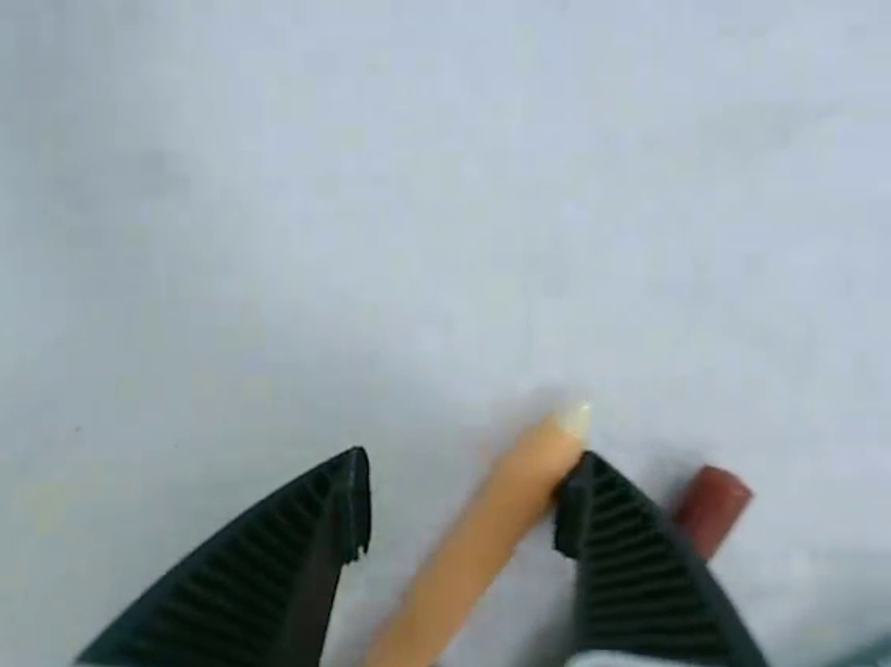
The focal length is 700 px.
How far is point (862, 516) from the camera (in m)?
0.129
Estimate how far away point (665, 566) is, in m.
0.099
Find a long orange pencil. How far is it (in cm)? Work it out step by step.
Position in the image: (461, 570)
Edge pixels: (425, 561), (479, 599)
Size in the image = √((479 - 425)² + (599 - 561)²) = 66 px
Physical size ≈ 1.3 cm
Distance = focal length · physical size / size in the image = 700 · 1.3 / 66 = 13.8 cm
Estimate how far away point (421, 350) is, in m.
0.138
